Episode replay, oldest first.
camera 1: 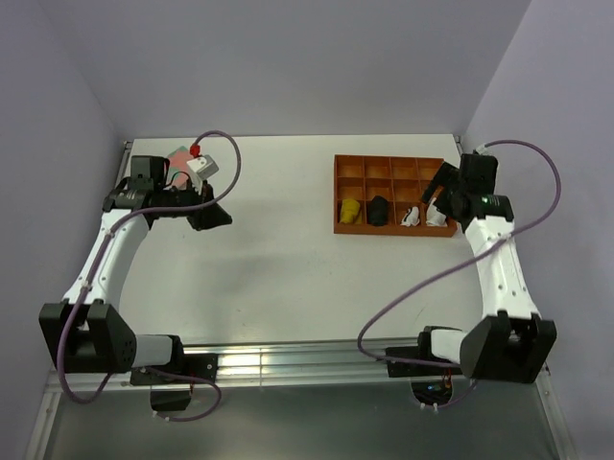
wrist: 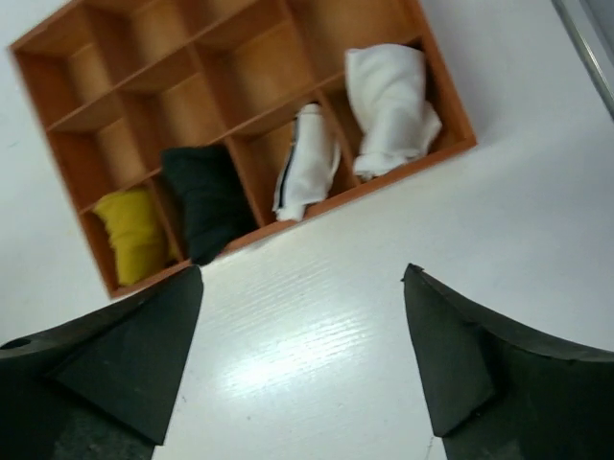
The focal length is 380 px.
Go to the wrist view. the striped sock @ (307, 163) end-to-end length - 8.6 centimetres.
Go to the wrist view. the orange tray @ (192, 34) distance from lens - 32.1 centimetres.
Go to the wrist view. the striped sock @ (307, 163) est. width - 4.1 centimetres.
